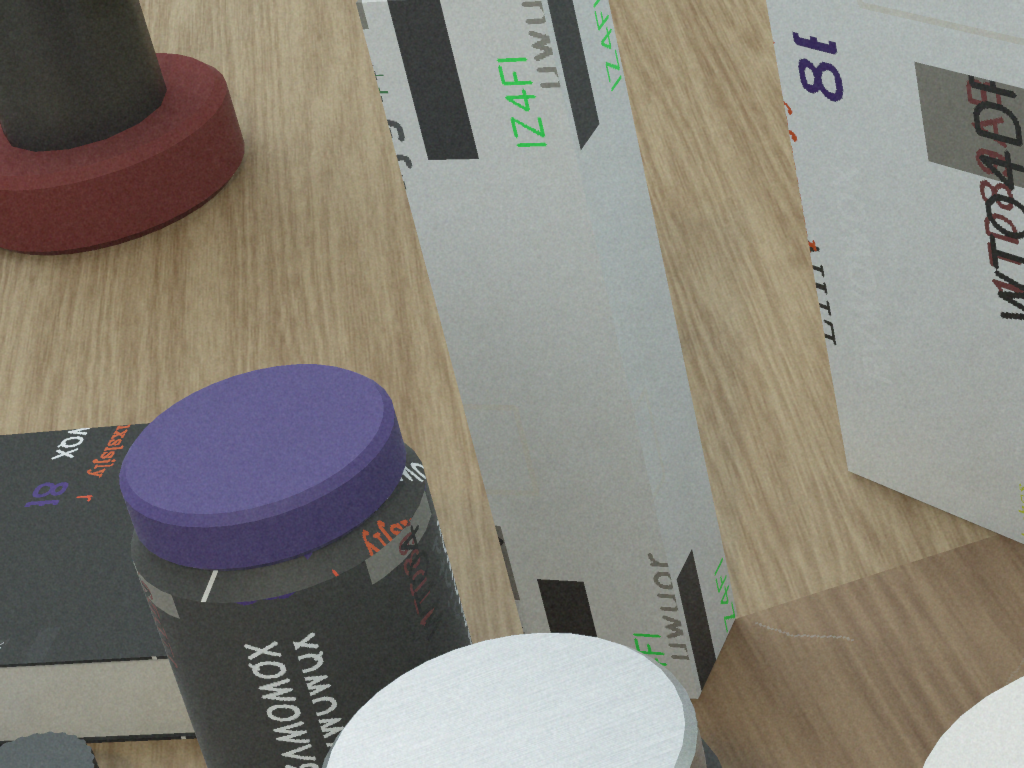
the spot at pixel (189, 736) camera range = 67.7 centimetres
farther from camera (the spot at pixel (378, 365) vs the spot at pixel (246, 494)) = the spot at pixel (378, 365)
the spot at pixel (758, 384) distance to camera = 77.0 centimetres
camera depth of the jar located at (287, 558) = 52.7 centimetres
the spot at pixel (320, 742) compared to the spot at pixel (363, 253), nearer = the spot at pixel (320, 742)
distance camera to the spot at pixel (589, 74) = 56.9 centimetres
